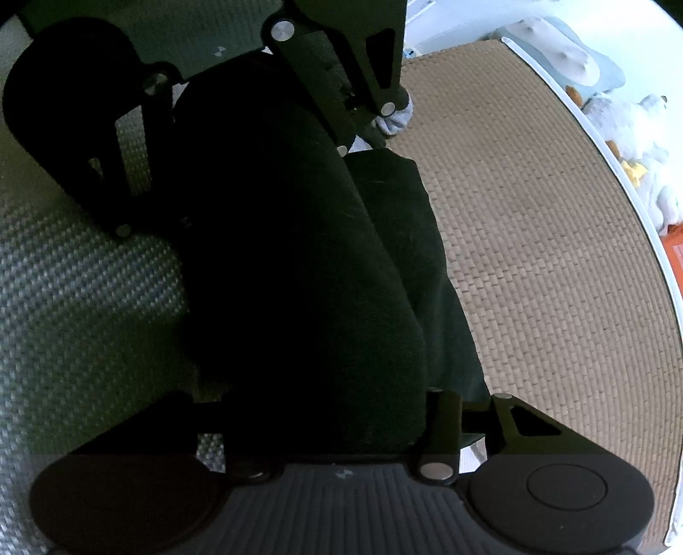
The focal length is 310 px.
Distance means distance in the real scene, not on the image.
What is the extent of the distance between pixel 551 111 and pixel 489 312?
376 mm

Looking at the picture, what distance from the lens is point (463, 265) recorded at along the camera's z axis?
424 millimetres

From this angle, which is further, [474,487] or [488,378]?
[488,378]

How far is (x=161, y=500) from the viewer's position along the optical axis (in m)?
0.044

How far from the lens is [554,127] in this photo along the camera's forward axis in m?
0.381

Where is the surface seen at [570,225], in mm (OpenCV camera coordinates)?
(337, -119, 369)

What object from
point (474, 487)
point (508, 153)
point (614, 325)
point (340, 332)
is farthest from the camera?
point (508, 153)

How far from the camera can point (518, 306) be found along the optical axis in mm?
392

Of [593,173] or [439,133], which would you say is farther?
[439,133]

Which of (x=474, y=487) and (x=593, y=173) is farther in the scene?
(x=593, y=173)

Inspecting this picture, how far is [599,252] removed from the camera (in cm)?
34.7

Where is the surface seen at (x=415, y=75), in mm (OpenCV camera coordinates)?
(148, -450, 493)

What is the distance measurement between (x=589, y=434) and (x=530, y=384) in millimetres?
132

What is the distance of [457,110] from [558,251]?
295mm

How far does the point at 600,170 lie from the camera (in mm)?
345

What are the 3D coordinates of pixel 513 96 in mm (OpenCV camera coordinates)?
(305, -371, 414)

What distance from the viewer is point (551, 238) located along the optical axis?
1.252 feet

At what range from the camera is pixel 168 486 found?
0.156ft

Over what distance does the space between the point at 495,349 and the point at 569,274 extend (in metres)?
0.156

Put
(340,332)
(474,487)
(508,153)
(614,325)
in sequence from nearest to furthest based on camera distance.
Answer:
(474,487) → (340,332) → (614,325) → (508,153)

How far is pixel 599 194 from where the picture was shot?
0.348m

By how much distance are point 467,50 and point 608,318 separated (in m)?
0.558

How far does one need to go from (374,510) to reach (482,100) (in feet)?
2.005
